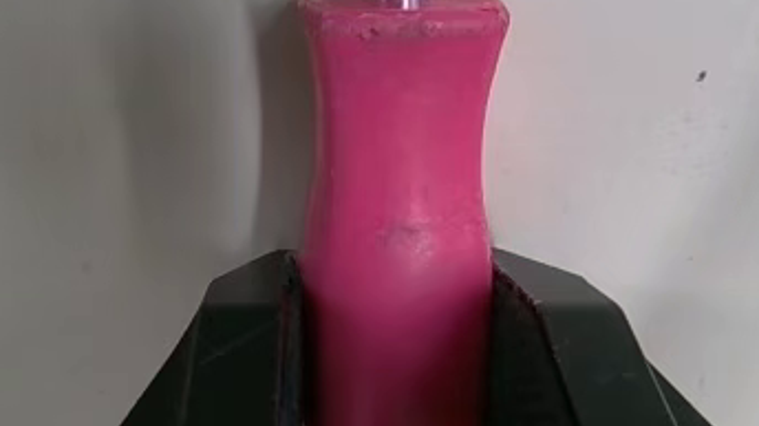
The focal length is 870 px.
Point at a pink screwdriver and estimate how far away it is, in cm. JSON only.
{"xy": [404, 43], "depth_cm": 7.9}
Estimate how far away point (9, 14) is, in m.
0.086
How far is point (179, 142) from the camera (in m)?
0.092
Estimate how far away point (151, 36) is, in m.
0.087
